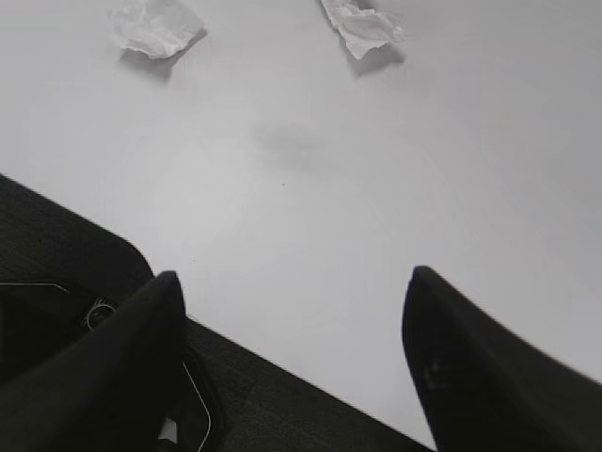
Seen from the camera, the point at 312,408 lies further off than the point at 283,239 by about 76.6 cm.
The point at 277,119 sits 33.8 cm from the camera.
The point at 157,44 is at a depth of 34.4 cm.
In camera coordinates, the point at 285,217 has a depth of 31.8 cm.
